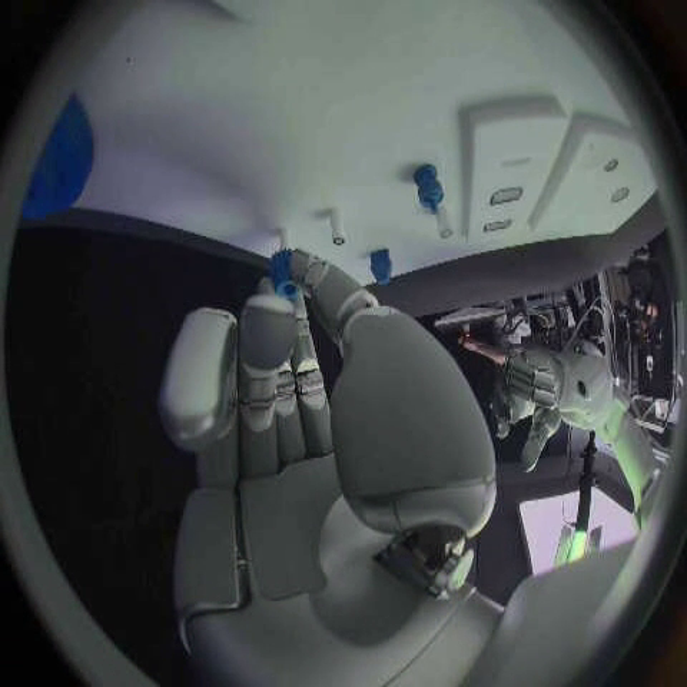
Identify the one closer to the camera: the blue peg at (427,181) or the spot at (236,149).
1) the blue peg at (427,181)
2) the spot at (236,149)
2)
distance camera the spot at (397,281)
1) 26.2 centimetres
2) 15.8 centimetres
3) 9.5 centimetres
1)
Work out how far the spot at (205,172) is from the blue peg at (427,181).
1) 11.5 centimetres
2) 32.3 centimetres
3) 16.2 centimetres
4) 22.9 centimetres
1)
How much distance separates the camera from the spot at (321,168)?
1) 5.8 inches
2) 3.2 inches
2)
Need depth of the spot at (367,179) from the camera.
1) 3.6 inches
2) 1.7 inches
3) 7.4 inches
1)
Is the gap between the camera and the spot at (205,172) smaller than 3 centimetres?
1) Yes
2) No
2)
